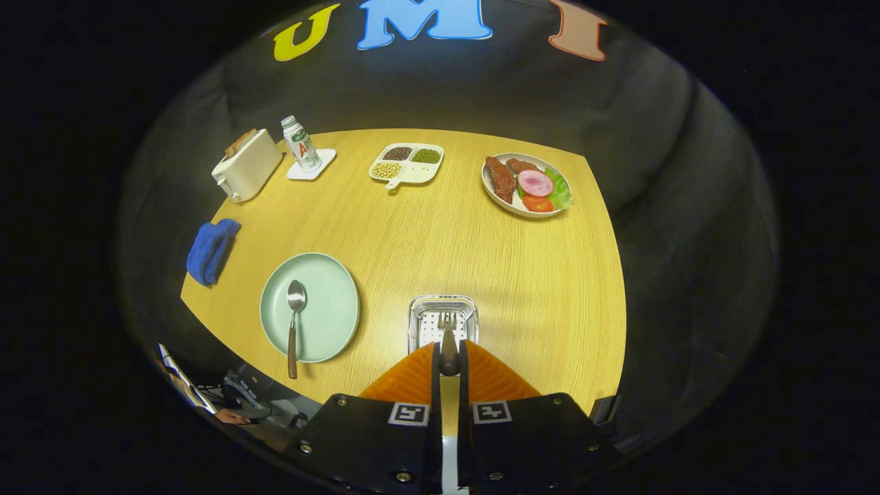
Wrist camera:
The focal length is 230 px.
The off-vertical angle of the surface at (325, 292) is 84°.
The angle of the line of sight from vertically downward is 30°.
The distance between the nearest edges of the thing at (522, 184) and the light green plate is 11.6 inches.
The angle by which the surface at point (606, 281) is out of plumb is 90°.
